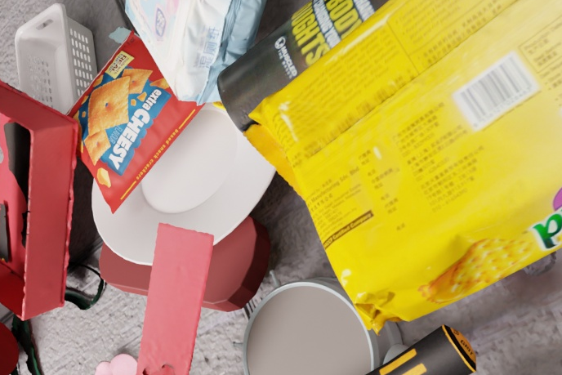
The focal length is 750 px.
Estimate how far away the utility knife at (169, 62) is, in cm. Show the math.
Edge pixels: (109, 35), (220, 32)
Real span parallel to the image plane ≈ 10.5 cm
Span in the image = √((220 − 109)² + (35 − 32)²) = 111 px
Distance from the camera = focal length × real span ÷ span in the image = 750 × 10.5 ÷ 111 = 70.9 cm
